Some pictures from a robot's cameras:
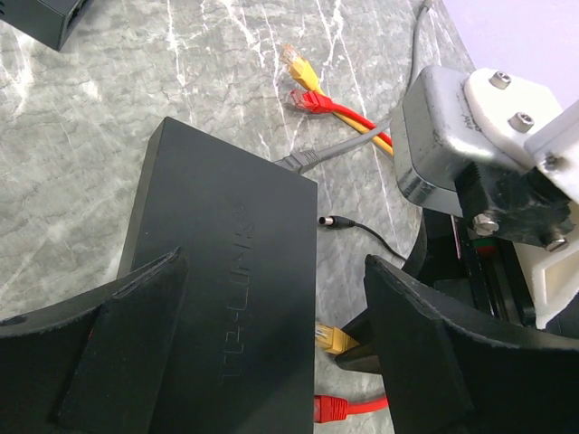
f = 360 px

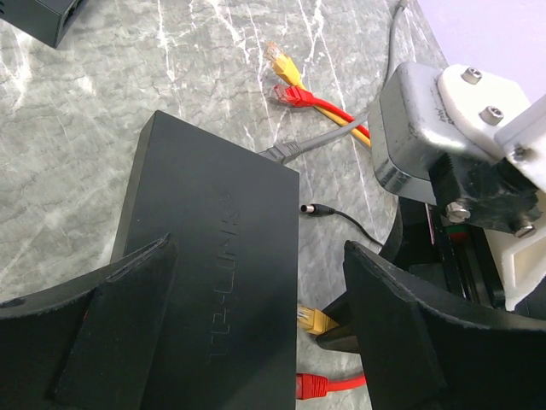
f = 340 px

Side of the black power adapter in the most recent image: left.
